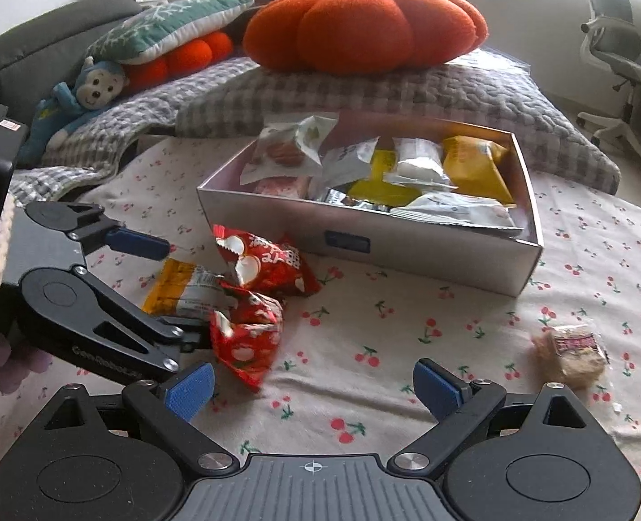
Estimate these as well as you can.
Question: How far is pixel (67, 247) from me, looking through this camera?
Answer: It's about 15.3 cm away.

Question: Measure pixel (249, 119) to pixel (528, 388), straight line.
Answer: 44.0 cm or so.

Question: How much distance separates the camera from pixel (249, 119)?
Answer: Estimated at 42.7 cm.

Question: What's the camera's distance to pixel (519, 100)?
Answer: Depth: 33.2 cm.

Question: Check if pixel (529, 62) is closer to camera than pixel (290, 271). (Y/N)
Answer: N.

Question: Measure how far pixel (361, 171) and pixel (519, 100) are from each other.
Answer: Roughly 25.9 cm.

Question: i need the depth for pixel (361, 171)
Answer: 27.3 cm from the camera.

